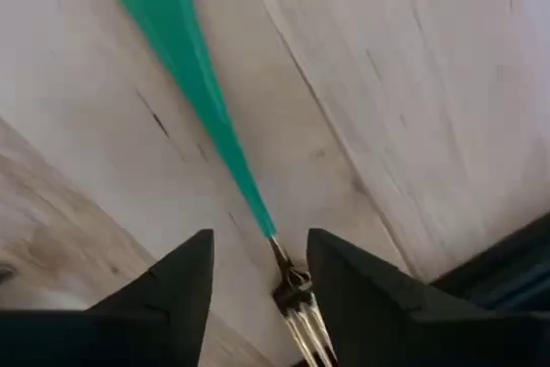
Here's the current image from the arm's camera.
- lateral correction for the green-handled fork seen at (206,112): left: 1.9 centimetres
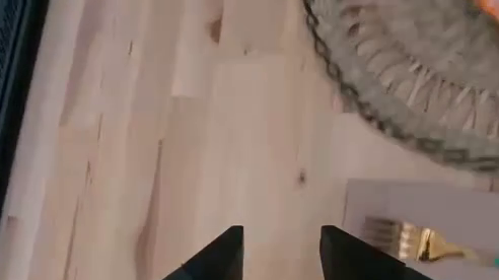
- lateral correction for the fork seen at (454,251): right: 13.7 centimetres
